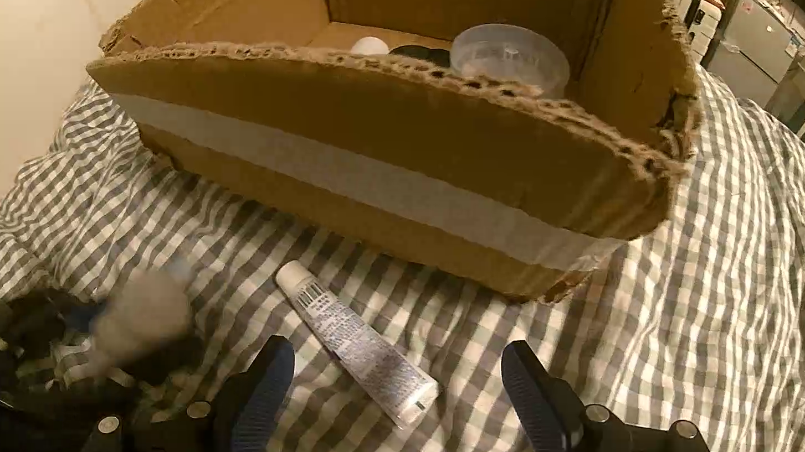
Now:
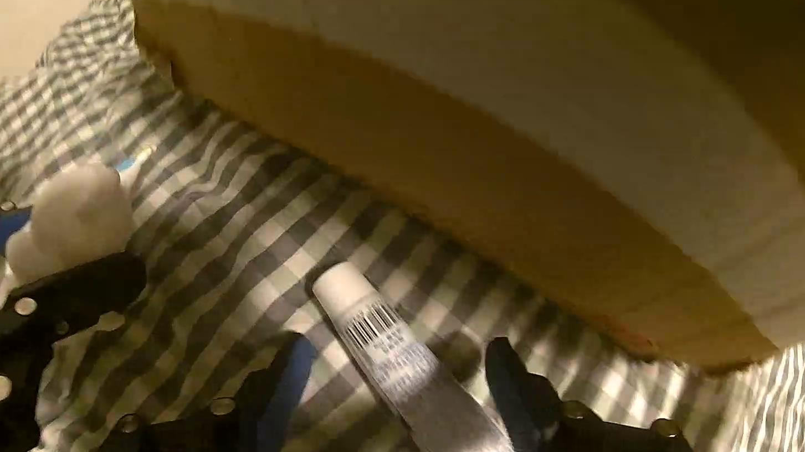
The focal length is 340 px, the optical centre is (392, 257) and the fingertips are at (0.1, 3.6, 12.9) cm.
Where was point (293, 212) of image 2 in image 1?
[262, 235]
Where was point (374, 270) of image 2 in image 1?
[314, 263]
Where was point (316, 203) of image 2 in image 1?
[275, 229]
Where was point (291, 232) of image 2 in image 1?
[261, 248]
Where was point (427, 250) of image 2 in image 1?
[346, 247]
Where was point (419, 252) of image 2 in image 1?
[341, 249]
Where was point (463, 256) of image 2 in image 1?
[368, 248]
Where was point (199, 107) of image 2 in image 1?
[192, 177]
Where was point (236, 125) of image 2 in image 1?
[219, 186]
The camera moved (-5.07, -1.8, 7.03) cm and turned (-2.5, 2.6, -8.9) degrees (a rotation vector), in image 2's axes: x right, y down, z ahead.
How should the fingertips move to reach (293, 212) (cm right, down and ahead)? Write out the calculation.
In image 1: (262, 235)
Lens distortion: too large to triangulate
Estimated depth ≈ 14.0 cm
Right of the camera ≈ -4.2 cm
Down from the camera ≈ -2.0 cm
From the fingertips = (right, down, depth) − fingertips = (-4.2, -2.0, 14.0) − (0.1, 3.6, 12.9) = (-4.3, -5.6, 1.1) cm
Is that point where the fingertips would close? no
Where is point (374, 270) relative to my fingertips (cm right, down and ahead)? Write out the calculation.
In image 1: (314, 263)
Lens distortion: small
Corrected for the turn = (314, 263) rotated by (2.5, -2.6, 8.9) degrees = (299, 235)
Parallax in x = 299 − 374 = -75 px
Pixels from centre = 299 − 392 = -93 px
Depth = (focal length × move right − pixels from centre × move ahead) ÷ parallax = (340 × (-5.07) − (-93) × 7.03) ÷ (-75) = (-1723.8 − (-653.79)) ÷ (-75) = -1070.01 ÷ (-75) = 14.3 cm
Right of the camera = (x − centre x) × depth ÷ focal length = (374 − 392) × 14.3 ÷ 340 = -0.8 cm
Down from the camera = (y − centre y) × depth ÷ focal length = (270 − 257) × 14.3 ÷ 340 = 0.5 cm
From the fingertips = (right, down, depth) − fingertips = (-0.8, 0.5, 14.3) − (0.1, 3.6, 12.9) = (-0.9, -3.1, 1.4) cm
Is that point where the fingertips would close? no
